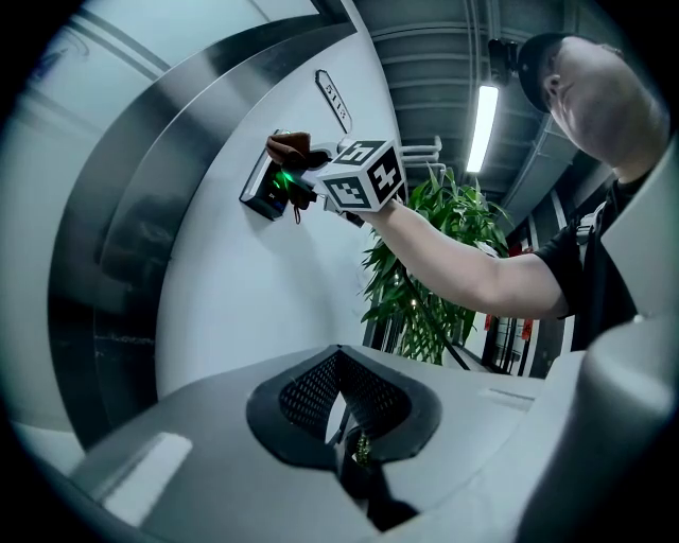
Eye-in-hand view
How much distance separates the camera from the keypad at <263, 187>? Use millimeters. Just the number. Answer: 246
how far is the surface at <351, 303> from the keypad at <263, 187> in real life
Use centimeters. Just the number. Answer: 57
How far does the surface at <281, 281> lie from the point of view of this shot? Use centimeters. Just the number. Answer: 35
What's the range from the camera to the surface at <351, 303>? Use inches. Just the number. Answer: 27
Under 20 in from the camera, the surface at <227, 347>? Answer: Yep
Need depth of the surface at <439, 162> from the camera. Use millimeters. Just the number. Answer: 1763
